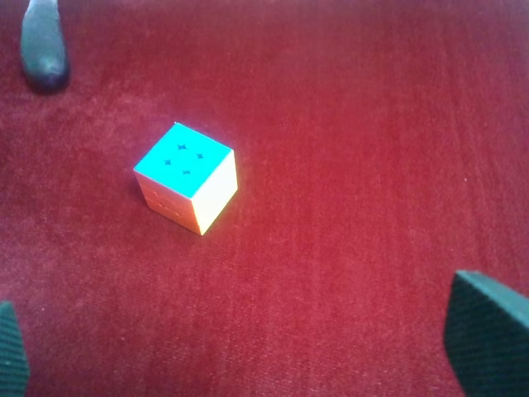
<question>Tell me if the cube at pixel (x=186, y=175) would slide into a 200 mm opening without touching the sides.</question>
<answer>yes</answer>
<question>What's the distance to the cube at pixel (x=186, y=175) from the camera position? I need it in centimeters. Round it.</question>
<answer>38 cm</answer>
